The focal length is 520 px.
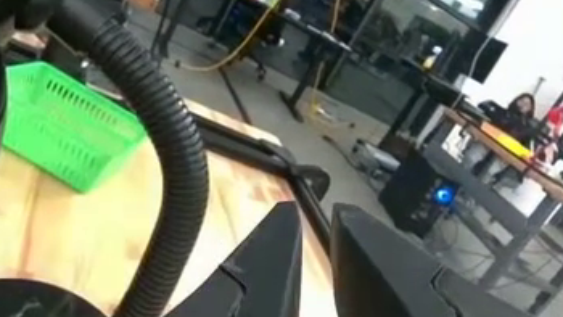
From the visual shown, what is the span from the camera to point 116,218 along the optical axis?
0.495 meters

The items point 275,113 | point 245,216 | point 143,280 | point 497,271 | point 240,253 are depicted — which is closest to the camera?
point 240,253

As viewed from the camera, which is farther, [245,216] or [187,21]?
[187,21]

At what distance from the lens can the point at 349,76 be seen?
517.2 cm

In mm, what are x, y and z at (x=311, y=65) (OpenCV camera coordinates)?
(289, -906, 5059)

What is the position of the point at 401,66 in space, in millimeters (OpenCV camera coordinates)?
(1206, -924, 5249)

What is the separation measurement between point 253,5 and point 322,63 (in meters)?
0.877

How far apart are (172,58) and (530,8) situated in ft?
11.327

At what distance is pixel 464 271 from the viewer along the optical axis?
134.77 inches

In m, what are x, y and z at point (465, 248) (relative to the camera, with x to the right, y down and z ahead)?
(1.284, 0.625, 3.677)

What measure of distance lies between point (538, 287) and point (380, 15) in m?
2.800

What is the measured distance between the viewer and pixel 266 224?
0.308ft

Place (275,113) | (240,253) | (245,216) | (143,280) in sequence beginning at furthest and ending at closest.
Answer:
(275,113), (245,216), (143,280), (240,253)

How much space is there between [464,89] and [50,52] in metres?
3.769

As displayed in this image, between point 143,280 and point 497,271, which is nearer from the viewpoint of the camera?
point 143,280

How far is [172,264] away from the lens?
0.250 m

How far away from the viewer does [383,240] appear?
87 millimetres

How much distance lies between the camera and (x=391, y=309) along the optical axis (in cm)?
7.2

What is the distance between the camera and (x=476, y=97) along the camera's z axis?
160.37 inches

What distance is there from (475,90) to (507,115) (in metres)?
0.398

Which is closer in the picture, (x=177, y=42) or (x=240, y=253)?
(x=240, y=253)

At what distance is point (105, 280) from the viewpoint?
0.415 m

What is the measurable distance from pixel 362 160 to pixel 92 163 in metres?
4.022
